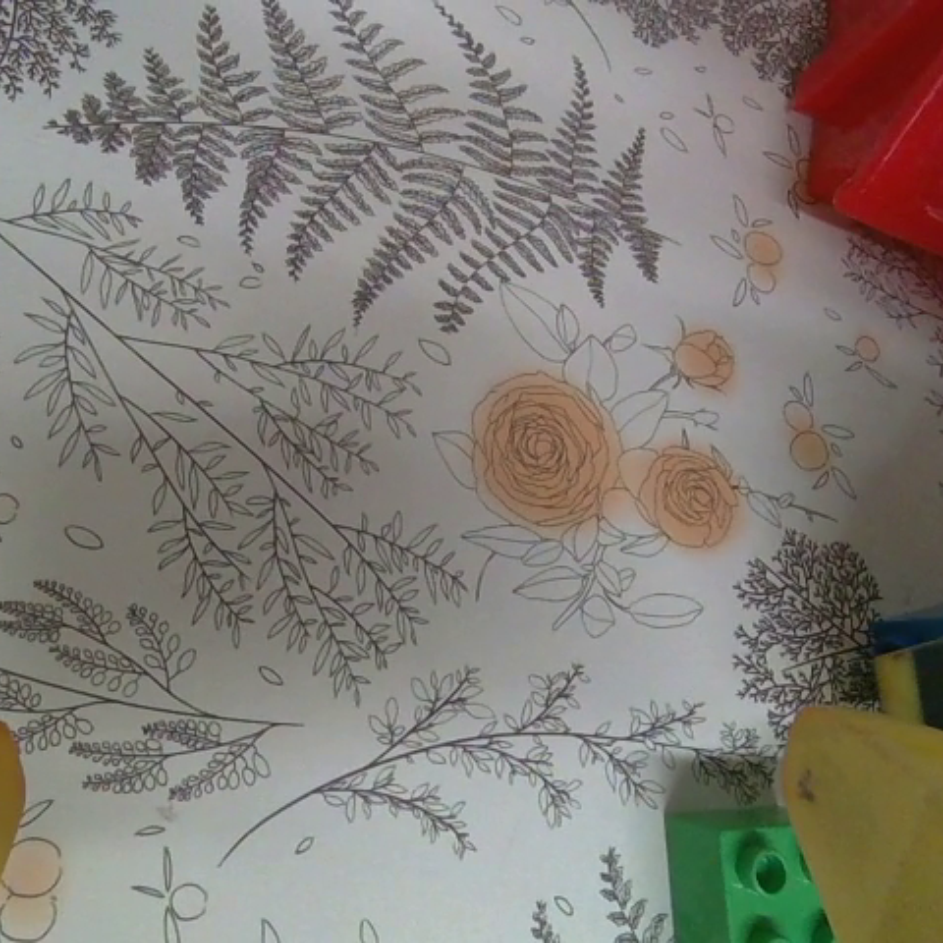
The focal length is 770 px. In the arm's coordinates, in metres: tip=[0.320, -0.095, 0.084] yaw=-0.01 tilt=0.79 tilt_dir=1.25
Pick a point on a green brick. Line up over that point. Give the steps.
Green brick: at (743, 888)
Where the gripper would land: (301, 732)
Gap right in the image ≈ 0.086 m
Gap up in the image ≈ -0.032 m
Image right, in the arm's axes = (cos(yaw), sin(yaw)) = (cos(-0.01), sin(-0.01)) = (1.000, -0.010)
Image up, in the arm's axes = (-sin(yaw), cos(yaw)) = (0.010, 1.000)
Move = gap right × image right + gap up × image up = 0.086 × (1.000, -0.010) + (-0.032) × (0.010, 1.000) = (0.086, -0.033) m
Goal = tip + move = (0.320, -0.095) + (0.086, -0.033) = (0.406, -0.128) m
Distance to move = √(0.086² + (-0.033)²) = 0.092 m
Lined up already (within 0.02 m)? 0.092 ≥ 0.02, so no
